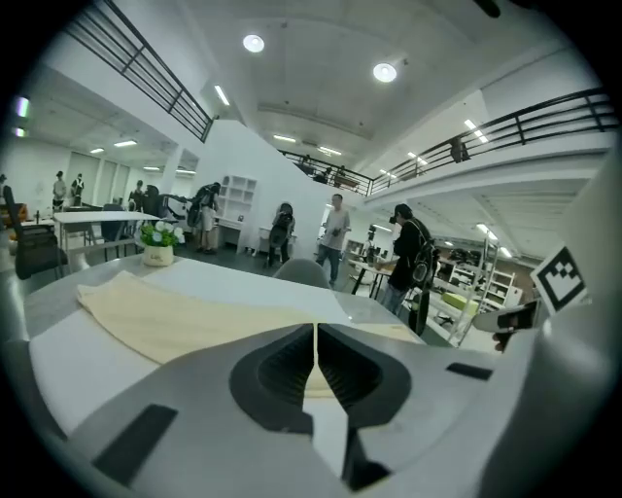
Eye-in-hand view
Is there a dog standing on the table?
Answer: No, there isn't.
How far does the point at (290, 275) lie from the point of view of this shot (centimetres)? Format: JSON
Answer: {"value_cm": 91}
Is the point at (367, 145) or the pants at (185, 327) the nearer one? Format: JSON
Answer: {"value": "pants at (185, 327)"}
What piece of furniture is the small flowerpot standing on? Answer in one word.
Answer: Table
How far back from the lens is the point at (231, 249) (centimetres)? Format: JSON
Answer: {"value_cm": 361}
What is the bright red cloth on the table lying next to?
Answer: The cloth on the table is pale yellow or cream, not bright red, and it lies near a potted plant.
